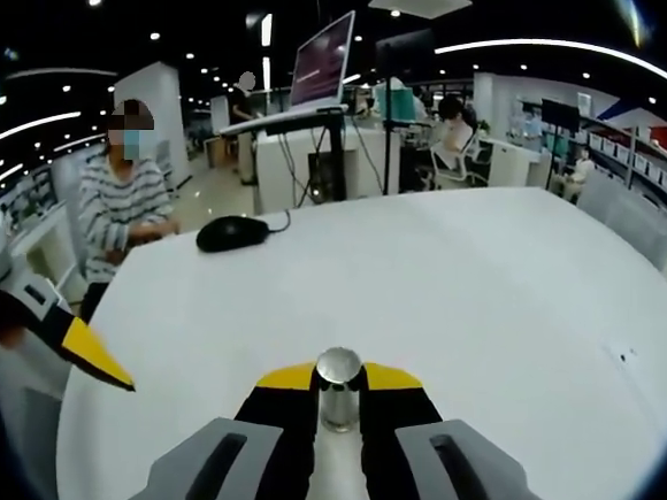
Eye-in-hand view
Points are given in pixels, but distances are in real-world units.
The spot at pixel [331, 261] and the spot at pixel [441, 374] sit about 0.17m from each other.
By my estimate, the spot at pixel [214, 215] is 2.45m from the camera.
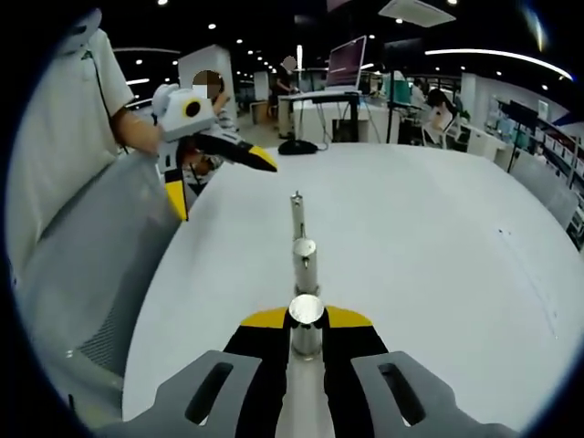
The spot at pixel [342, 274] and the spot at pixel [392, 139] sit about 2.18m from each other.
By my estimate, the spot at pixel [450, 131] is 2.41m from the camera.
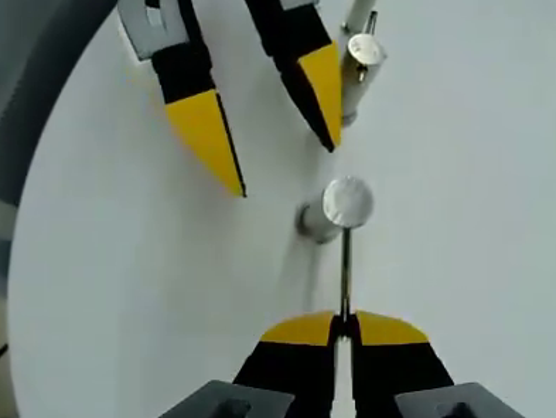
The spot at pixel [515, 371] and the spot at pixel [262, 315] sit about 0.20m from each other.
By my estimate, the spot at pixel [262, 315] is 0.16m from the camera.
